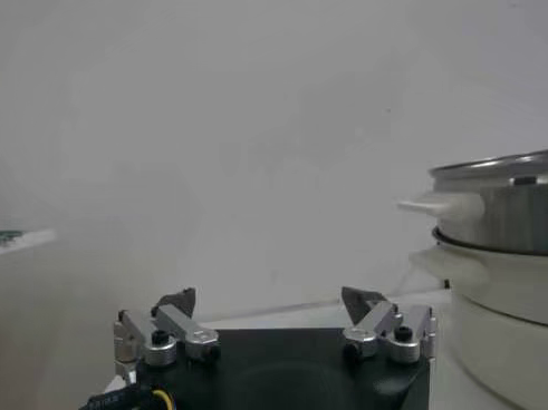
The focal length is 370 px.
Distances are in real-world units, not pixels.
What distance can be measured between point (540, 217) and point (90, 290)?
2.203 feet

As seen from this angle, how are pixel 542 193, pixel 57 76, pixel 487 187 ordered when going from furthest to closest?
pixel 57 76 → pixel 487 187 → pixel 542 193

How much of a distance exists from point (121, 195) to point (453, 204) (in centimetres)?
54.0

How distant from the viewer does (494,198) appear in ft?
1.027

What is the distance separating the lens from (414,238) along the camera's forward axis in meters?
0.661

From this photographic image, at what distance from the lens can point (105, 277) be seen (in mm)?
658

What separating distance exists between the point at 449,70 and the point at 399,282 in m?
0.374

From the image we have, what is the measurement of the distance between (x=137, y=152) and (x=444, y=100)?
1.781ft

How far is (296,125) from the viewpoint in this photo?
65.1 centimetres

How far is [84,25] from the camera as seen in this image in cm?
63.6

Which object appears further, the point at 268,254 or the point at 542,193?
the point at 268,254

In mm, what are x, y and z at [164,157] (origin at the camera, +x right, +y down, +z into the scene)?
(-197, -85, 650)

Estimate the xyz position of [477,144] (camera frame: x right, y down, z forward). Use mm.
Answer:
(346, -104, 654)

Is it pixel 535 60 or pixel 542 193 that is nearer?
pixel 542 193

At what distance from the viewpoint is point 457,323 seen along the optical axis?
399 millimetres

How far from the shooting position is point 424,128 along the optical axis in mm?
653

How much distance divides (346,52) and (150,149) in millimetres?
383

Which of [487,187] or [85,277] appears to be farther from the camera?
[85,277]

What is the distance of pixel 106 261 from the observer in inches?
25.85

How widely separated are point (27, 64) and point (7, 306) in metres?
0.455

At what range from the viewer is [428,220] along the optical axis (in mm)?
661

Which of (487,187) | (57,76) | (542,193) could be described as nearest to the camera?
(542,193)

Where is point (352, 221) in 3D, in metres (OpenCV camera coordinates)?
(0.136, 0.029, 0.659)
